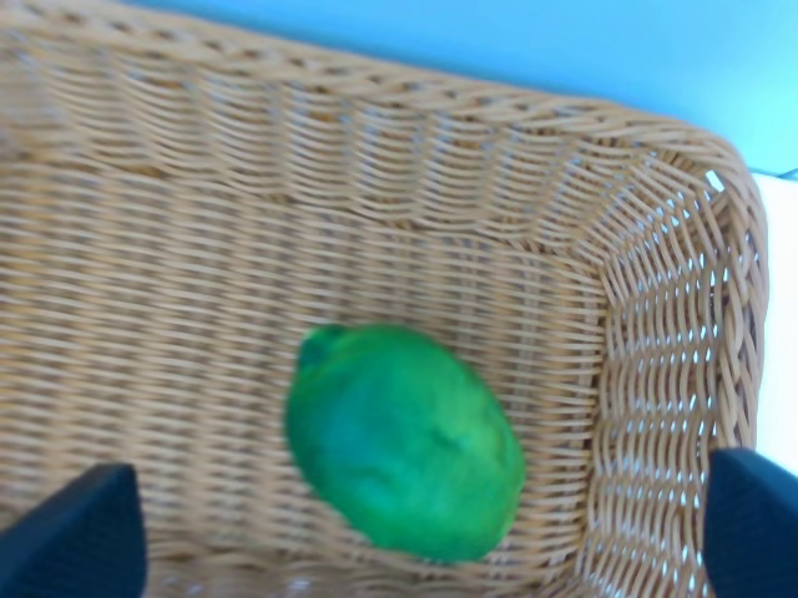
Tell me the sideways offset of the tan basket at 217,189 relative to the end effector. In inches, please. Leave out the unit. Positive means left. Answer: 2.9
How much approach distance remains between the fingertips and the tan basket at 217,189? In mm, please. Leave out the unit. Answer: 217
